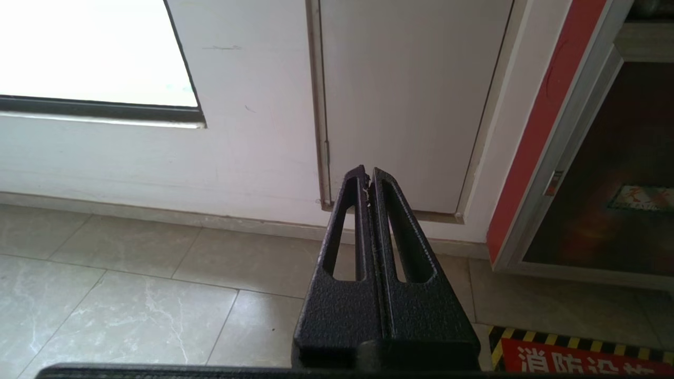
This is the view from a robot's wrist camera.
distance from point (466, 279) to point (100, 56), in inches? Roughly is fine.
63 inches
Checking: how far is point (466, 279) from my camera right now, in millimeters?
1353 millimeters
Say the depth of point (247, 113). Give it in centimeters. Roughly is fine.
117 centimeters
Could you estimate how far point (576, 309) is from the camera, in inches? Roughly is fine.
49 inches
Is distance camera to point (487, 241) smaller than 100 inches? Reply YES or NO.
YES
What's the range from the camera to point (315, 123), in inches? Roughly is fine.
46 inches
